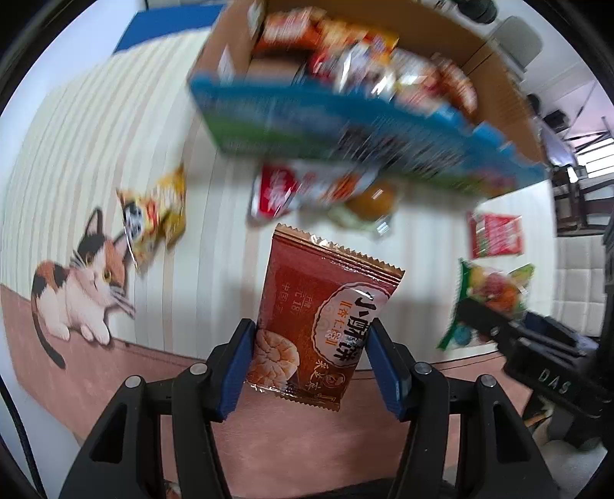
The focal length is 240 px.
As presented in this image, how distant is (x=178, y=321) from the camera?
0.21 m

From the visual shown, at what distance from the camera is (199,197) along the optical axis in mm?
208

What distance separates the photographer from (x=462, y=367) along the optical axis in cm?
24.7

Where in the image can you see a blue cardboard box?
(345,127)

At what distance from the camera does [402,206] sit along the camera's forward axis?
8.83 inches

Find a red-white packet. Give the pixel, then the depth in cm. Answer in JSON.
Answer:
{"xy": [284, 188], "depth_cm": 21.0}

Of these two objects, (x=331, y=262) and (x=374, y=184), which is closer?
(x=331, y=262)

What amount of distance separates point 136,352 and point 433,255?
356mm

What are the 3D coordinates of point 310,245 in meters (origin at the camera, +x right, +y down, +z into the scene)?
(-0.001, -0.006, 0.101)

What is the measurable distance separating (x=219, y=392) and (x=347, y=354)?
2.68 inches

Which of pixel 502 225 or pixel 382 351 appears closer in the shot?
pixel 382 351

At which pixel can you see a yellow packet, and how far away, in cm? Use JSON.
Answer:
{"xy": [153, 218], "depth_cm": 19.7}

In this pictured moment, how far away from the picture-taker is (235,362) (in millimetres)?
81

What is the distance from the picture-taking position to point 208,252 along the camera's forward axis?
21.0 centimetres

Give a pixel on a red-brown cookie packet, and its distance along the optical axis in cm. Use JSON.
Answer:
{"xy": [322, 307], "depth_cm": 10.7}

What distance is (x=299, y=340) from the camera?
11.1 cm

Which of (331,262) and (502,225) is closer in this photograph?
(331,262)

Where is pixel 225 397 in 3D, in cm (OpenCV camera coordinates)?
(-2.9, 4.7, 6.5)

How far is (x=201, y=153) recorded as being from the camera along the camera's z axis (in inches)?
8.20

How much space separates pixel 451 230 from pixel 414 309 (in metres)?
0.10

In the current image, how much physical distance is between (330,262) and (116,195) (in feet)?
0.87
